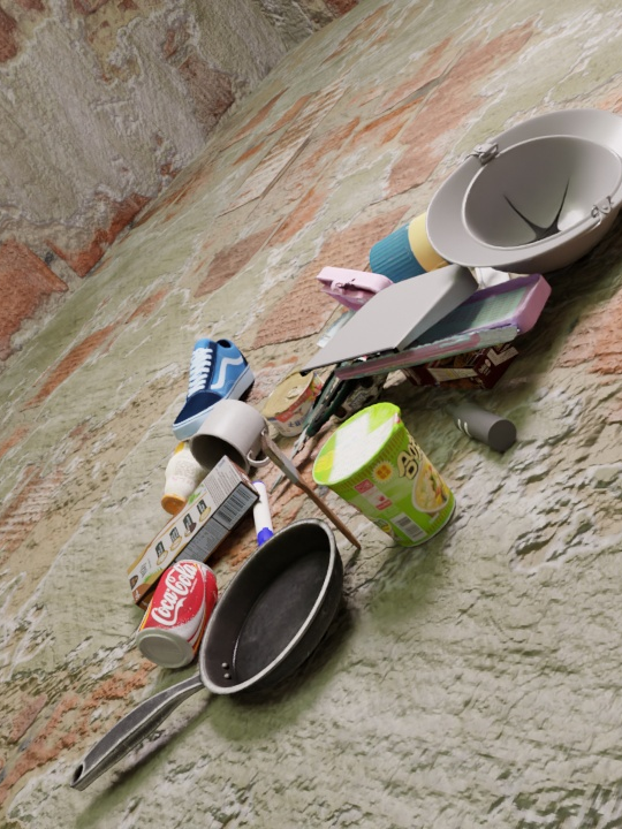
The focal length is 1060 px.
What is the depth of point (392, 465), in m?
0.915
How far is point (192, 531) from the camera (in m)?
1.234
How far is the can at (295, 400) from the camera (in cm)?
133.5
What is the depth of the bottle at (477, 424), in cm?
101.9
